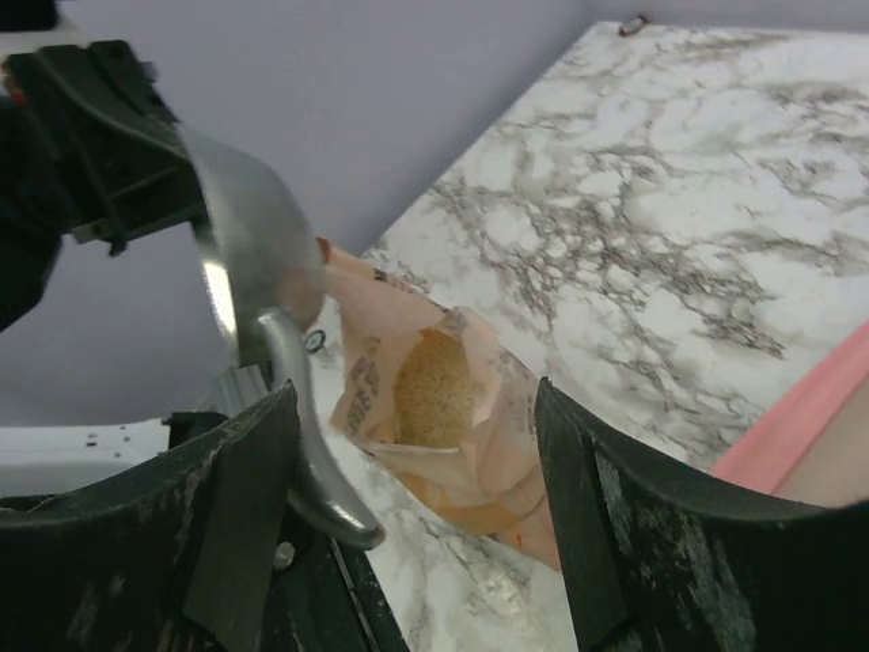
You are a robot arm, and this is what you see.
teleop check: sideways distance from claw to the open bag at (475, 435)?
Right: 0.028 m.
Determine the axial distance between the fingertips and the open bag at (475, 435).
About 0.069 m.
